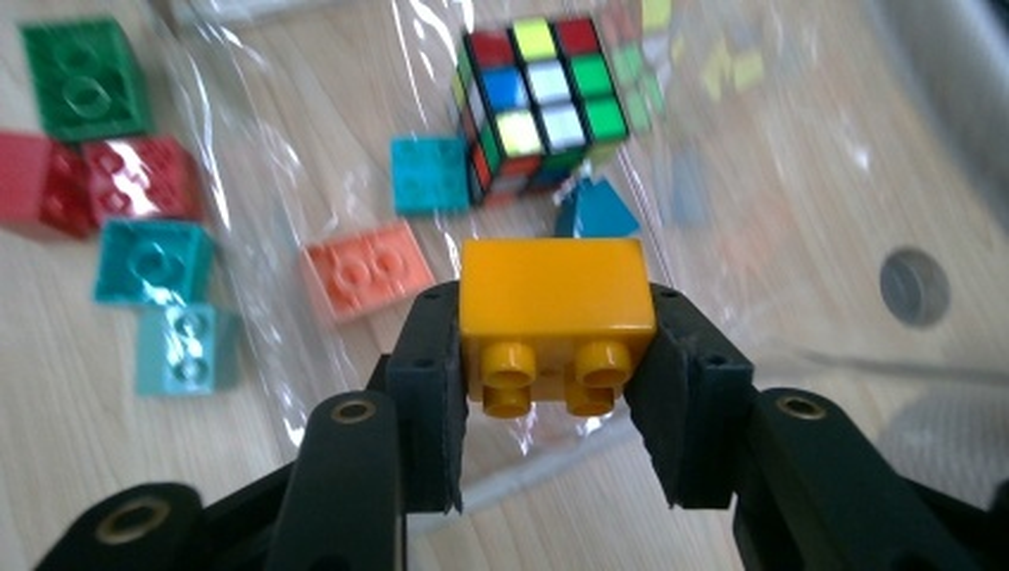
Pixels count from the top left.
Prompt: Horizontally in the photo, is the path from the orange brick at pixel (362, 274) to the colour puzzle cube at pixel (541, 101) to the right or to the left?
Response: Right

Prompt: Which vertical direction in the frame gets the colour puzzle cube at pixel (541, 101) over to the orange brick at pixel (362, 274)?
Response: Down

Prompt: Is the orange brick at pixel (362, 274) too wide for a parallel gripper with a 1.6 cm stroke? True or false?
Response: True

